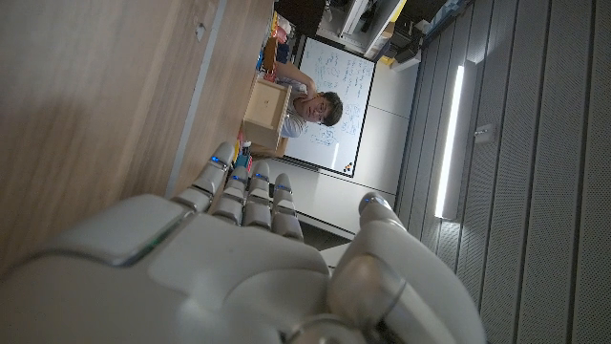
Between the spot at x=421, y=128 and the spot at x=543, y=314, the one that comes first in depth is the spot at x=543, y=314.
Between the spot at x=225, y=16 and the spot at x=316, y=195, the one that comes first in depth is the spot at x=225, y=16.
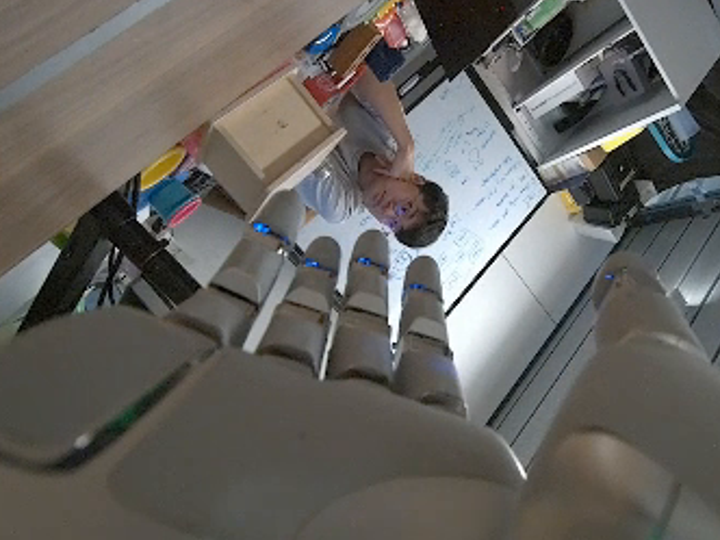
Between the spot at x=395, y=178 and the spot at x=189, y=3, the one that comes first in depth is the spot at x=189, y=3.
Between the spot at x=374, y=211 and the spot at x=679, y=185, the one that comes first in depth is the spot at x=374, y=211.
